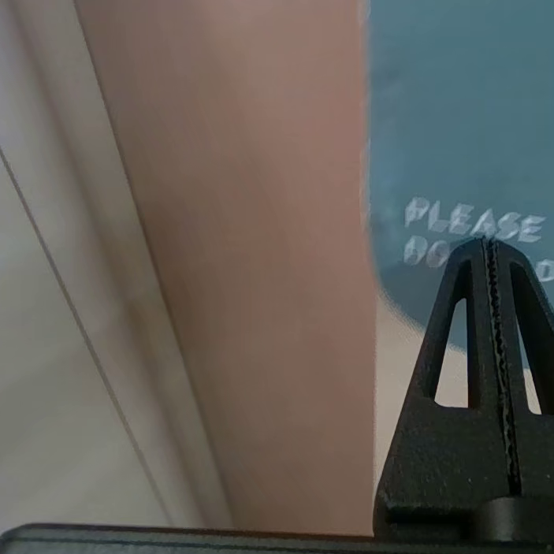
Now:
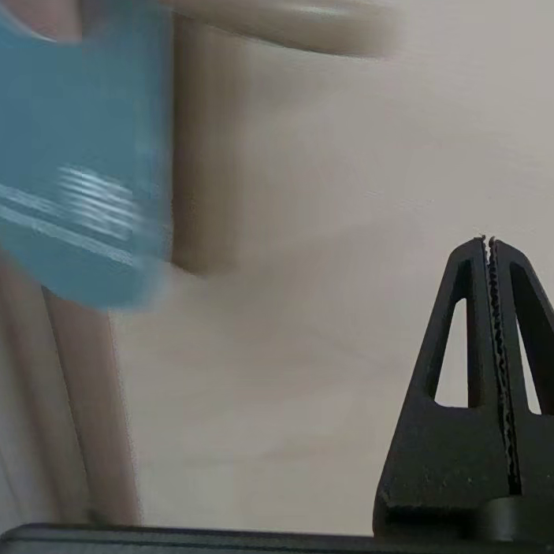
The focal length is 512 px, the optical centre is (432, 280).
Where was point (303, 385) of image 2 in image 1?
out of view
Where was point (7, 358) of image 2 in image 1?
[158, 406]
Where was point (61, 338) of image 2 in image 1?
[205, 374]
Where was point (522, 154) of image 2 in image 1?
out of view
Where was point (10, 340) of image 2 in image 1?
[159, 385]
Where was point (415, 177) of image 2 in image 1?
out of view
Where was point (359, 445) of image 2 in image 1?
out of view
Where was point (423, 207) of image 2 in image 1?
out of view
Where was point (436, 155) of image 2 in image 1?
out of view
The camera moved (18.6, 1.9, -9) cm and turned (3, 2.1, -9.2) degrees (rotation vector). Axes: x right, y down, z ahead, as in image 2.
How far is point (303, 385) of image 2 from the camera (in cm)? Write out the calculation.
Same point in image 1: out of view, so can't triangulate
Estimated depth ~ 28.7 cm
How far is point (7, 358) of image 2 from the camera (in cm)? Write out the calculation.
Same point in image 1: (158, 406)
Lens distortion: small
Corrected for the turn = (158, 406) rotated by (-3, -2.1, 9.2) degrees = (110, 389)
Parallax in x = 110 - 7 = 103 px
Pixels from centre = 110 - 432 = -322 px
Depth = (focal length * move right - pixels from centre * move ahead) / parallax = (512 * 18.6 - (-322) * (-9)) / 103 = (9523.2 - 2898) / 103 = 6625.2 / 103 = 64.3 cm
